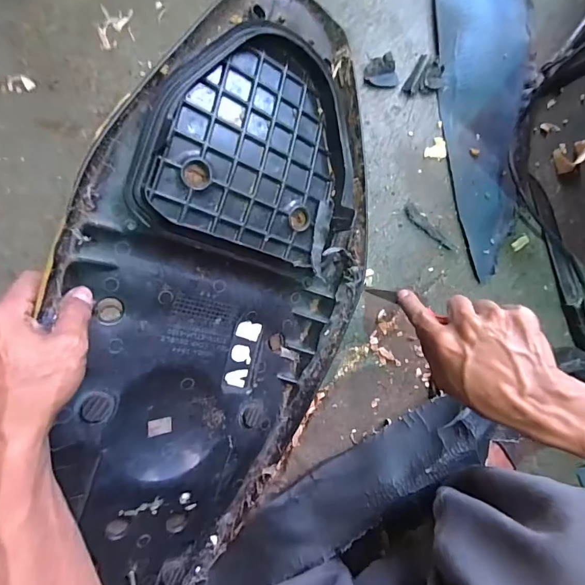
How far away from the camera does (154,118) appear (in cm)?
35.3

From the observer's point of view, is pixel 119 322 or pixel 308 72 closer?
pixel 119 322

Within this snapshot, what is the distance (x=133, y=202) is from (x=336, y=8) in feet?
1.173

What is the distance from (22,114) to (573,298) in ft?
2.382

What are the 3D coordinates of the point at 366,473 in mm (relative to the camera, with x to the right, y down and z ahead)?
(92, 219, 483)

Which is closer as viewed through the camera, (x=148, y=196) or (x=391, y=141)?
(x=148, y=196)

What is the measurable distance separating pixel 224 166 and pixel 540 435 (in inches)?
14.18

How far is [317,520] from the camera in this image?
468mm

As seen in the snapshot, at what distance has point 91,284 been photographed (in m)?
0.366

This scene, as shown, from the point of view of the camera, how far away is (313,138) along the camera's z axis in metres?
0.450

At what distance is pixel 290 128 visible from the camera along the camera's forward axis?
0.431 metres

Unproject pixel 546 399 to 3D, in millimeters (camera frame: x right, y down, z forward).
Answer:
(195, 82, 290)

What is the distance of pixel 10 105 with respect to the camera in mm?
466

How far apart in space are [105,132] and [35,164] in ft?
0.720

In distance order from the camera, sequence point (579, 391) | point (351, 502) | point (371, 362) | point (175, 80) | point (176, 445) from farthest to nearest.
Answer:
point (371, 362), point (351, 502), point (176, 445), point (175, 80), point (579, 391)

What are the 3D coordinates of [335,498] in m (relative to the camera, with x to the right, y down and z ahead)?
(0.054, 0.243, 0.475)

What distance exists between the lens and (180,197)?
380mm

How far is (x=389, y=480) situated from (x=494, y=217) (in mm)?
362

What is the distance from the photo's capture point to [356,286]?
462mm

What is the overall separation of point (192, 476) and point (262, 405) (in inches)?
3.93

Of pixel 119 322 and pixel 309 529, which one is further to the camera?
pixel 309 529

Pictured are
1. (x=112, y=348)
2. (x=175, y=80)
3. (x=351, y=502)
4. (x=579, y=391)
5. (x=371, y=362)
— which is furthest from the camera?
(x=371, y=362)

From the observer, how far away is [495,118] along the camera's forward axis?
1.601ft
